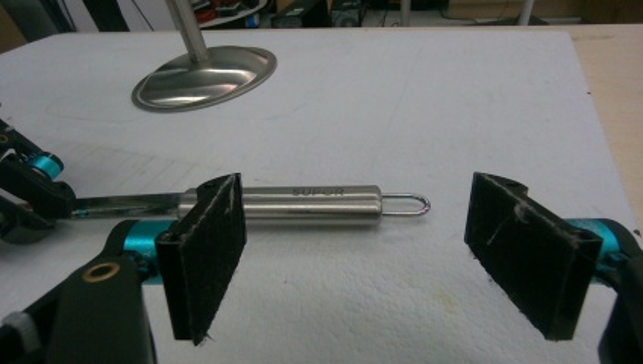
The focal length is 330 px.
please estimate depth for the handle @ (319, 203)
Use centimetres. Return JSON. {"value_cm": 16}
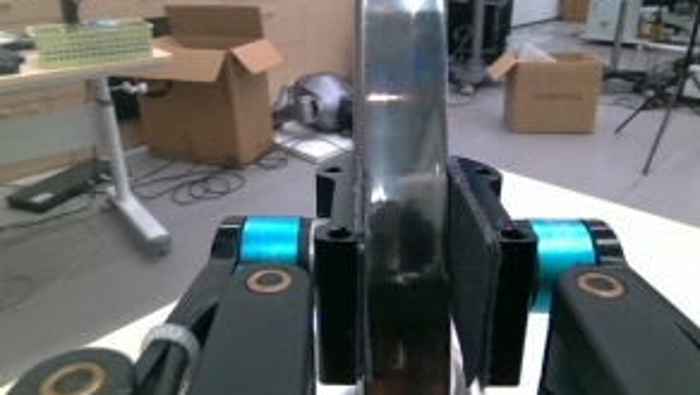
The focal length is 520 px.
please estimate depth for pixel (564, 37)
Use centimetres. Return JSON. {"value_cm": 425}
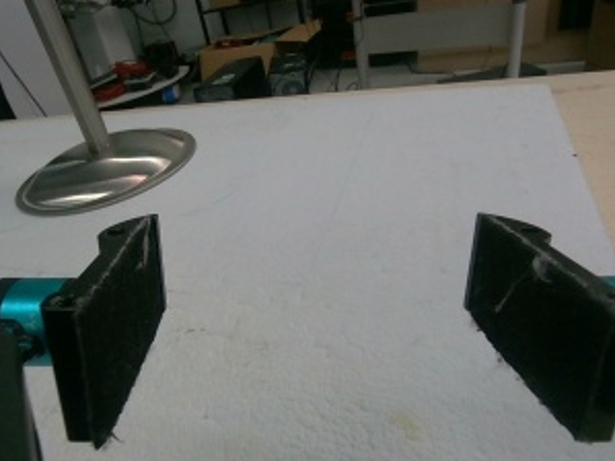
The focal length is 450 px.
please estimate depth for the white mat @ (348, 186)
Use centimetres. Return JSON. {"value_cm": 27}
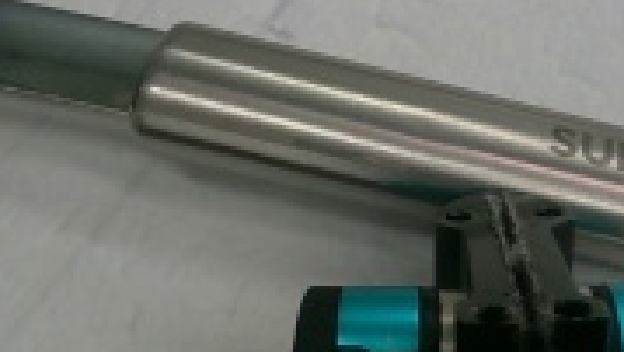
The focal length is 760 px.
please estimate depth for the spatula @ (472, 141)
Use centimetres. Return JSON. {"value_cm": 10}
